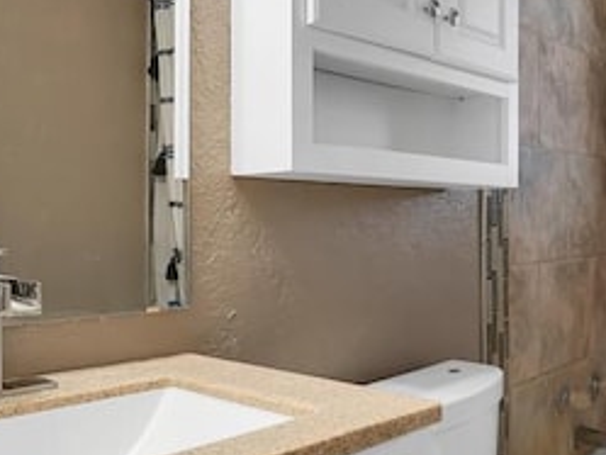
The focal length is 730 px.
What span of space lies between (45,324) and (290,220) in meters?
0.47

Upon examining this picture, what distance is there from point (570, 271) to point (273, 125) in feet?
4.38

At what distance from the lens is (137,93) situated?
1.27m

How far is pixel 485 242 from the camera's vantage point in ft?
6.26

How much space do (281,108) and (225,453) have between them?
2.14 ft

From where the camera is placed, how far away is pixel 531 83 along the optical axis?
2.02m

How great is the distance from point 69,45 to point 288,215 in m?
0.47

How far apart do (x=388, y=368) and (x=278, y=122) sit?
67cm

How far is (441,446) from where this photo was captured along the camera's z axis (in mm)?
1365

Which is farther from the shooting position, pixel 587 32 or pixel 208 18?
pixel 587 32

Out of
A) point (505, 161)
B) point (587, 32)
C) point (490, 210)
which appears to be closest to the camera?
point (505, 161)

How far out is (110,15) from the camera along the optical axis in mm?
1240

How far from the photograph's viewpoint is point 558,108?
213cm

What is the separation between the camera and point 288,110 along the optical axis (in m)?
1.24

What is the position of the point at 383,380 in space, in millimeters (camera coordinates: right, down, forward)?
(181, 335, 1589)

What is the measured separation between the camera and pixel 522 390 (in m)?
2.00

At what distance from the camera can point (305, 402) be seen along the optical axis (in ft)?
3.11

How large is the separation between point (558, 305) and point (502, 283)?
33 cm

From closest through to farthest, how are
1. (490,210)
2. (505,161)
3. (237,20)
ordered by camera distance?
(237,20)
(505,161)
(490,210)

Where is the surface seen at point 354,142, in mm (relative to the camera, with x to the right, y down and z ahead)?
(113, -175, 1511)

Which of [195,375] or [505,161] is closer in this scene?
[195,375]

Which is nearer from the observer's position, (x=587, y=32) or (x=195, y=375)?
(x=195, y=375)

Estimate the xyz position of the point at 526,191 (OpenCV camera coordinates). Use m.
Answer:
(0.65, -0.11, 2.03)
